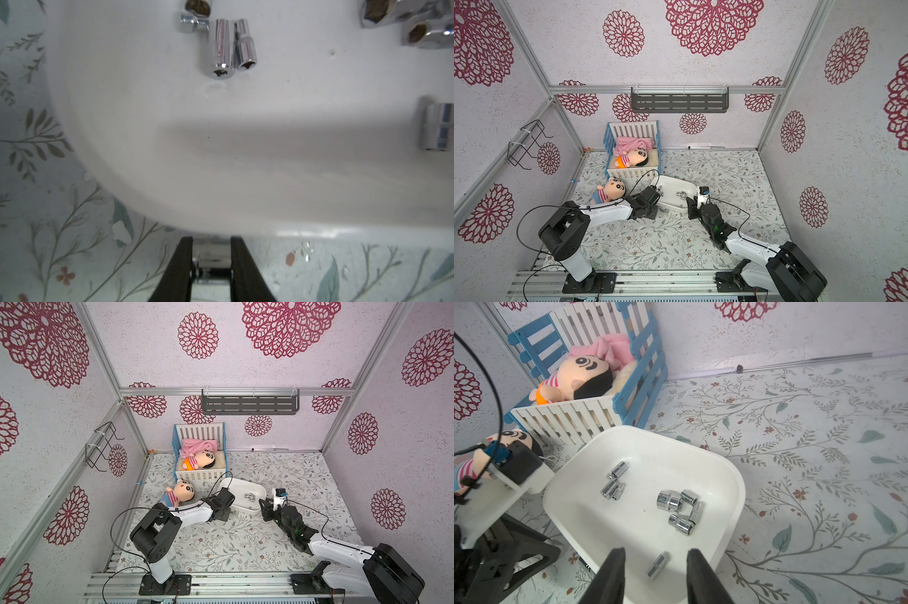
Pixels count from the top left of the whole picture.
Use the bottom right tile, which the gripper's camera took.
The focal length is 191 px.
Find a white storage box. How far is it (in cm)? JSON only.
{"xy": [608, 536], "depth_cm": 26.9}
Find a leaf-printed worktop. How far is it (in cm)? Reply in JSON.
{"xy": [826, 491], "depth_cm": 22.7}
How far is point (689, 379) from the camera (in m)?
0.50
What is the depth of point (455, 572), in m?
0.16
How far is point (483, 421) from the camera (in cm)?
61.9
